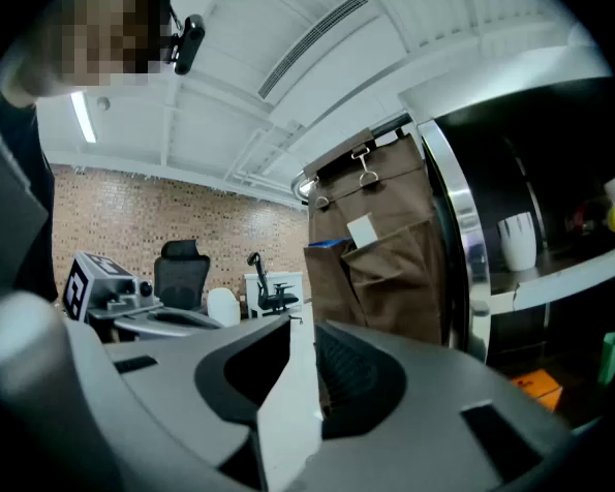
is the surface at <307, 321> further away than 1 m from cam
Reply YES or NO. YES
Depth-wise, which is further back, the surface at <193, 213> or the surface at <319, 202>? surface at <193, 213>
Need depth of the surface at <218, 235> from the camera. In m, please. Leave out the unit. 2.43
